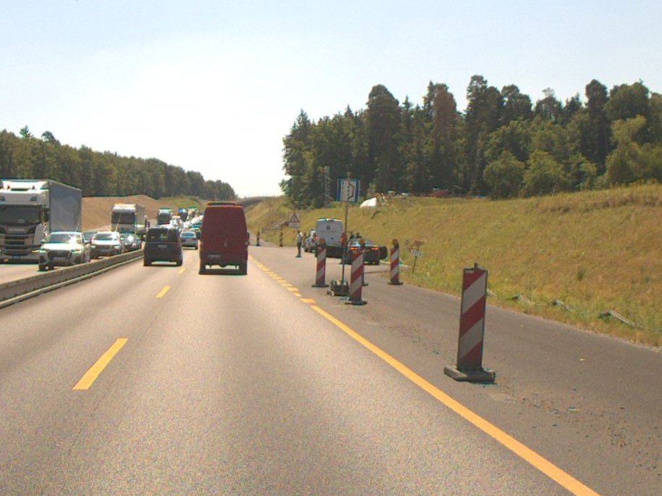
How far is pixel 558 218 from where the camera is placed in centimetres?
4613

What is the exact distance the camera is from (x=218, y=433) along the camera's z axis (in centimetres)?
928

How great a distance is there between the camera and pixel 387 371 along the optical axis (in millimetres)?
13831

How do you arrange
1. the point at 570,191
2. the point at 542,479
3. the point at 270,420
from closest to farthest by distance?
the point at 542,479 < the point at 270,420 < the point at 570,191

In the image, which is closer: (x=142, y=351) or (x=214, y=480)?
(x=214, y=480)

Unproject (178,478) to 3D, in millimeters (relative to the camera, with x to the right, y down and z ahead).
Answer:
(-984, 1419, 7521)

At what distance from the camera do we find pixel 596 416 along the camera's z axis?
10.7 meters

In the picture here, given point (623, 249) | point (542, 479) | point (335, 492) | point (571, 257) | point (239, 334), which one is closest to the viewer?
point (335, 492)

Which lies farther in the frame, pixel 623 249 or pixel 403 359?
pixel 623 249

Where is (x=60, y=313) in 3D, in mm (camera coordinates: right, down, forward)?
(-5368, 1242, 22950)

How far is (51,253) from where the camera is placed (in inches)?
1863

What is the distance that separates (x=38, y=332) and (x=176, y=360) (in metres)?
4.61

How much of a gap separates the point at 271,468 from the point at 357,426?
196 cm

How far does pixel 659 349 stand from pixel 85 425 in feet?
36.7

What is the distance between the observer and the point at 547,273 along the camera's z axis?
3771cm

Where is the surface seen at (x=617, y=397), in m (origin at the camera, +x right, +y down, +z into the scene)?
(2.89, 1.44, 12.14)

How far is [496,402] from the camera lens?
37.7 feet

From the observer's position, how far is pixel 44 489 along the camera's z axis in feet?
23.4

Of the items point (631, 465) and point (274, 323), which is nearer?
point (631, 465)

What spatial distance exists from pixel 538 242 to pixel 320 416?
113ft

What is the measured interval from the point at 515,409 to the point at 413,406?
96 cm

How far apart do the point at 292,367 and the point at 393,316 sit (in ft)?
31.6

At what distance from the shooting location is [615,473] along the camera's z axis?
26.4ft
